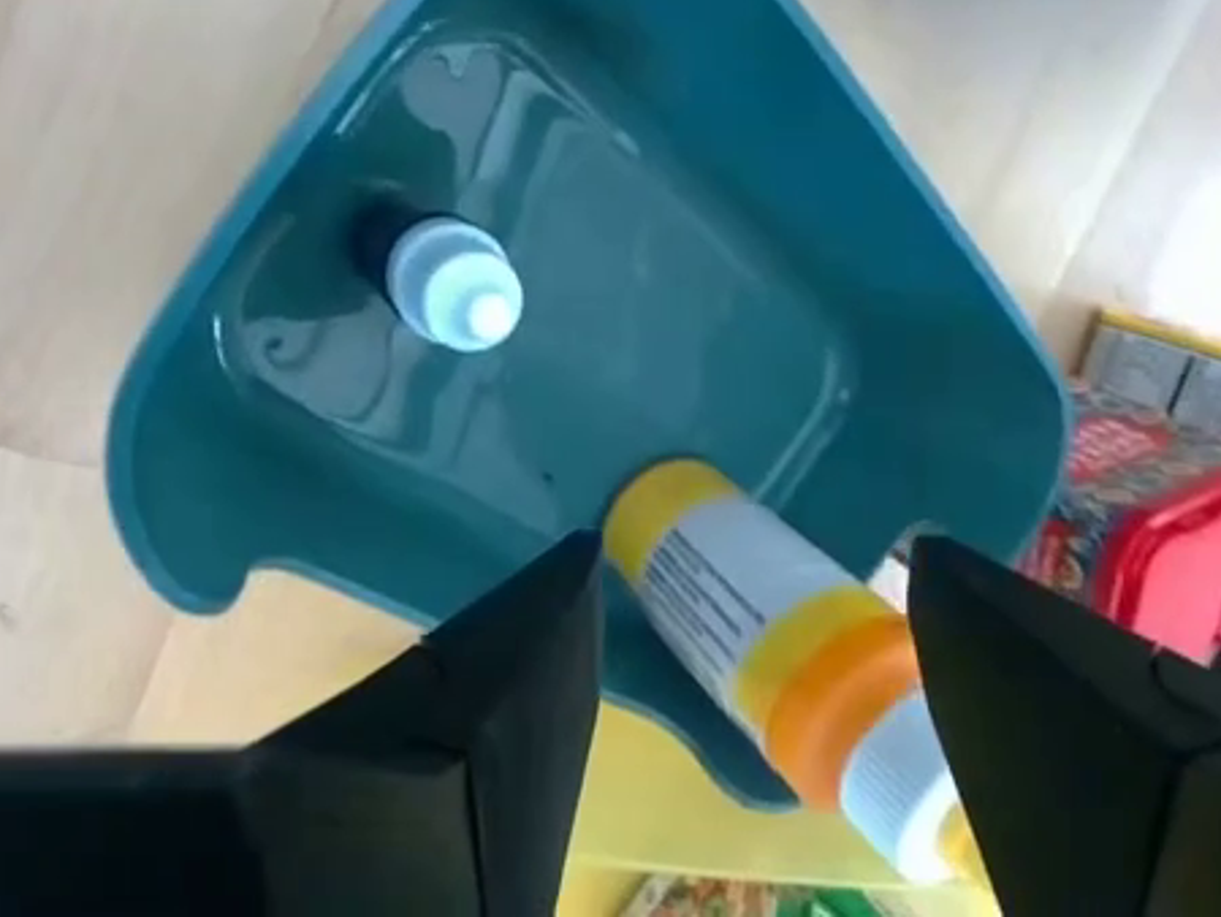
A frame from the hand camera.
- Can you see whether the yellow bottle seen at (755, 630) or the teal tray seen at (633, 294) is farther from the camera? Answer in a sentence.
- Between the yellow bottle seen at (755, 630) and the teal tray seen at (633, 294), the more distant from the lens is the teal tray.
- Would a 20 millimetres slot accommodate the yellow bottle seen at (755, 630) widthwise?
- Nope.
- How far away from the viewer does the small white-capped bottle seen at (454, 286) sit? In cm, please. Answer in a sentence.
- The small white-capped bottle seen at (454, 286) lies at roughly 12 centimetres from the camera.
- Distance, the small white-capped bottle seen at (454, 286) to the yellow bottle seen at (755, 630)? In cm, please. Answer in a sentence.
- The Euclidean distance from the small white-capped bottle seen at (454, 286) to the yellow bottle seen at (755, 630) measures 8 centimetres.
